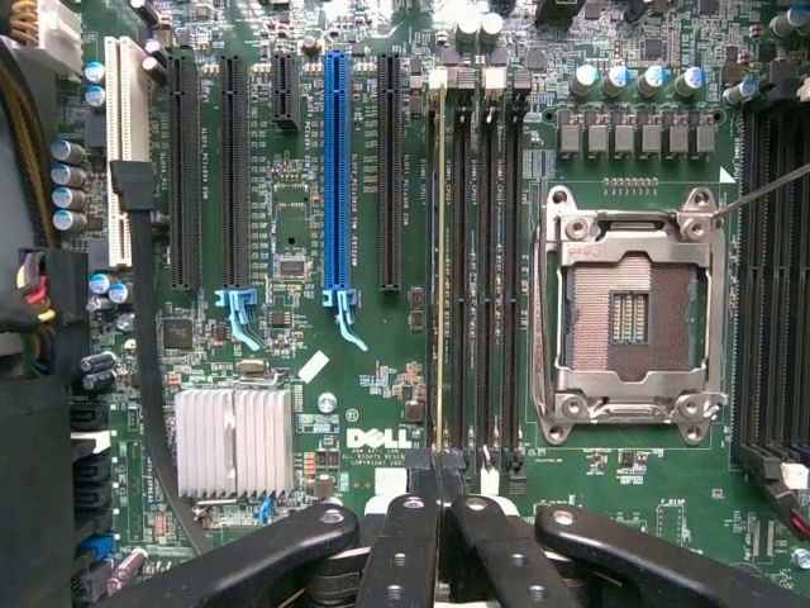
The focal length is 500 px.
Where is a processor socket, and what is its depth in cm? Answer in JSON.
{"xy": [628, 345], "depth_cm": 19.9}
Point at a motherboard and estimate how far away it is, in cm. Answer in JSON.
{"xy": [439, 233], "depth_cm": 19.3}
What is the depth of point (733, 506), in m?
0.204
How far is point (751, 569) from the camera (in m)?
0.206
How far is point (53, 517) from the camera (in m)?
0.174
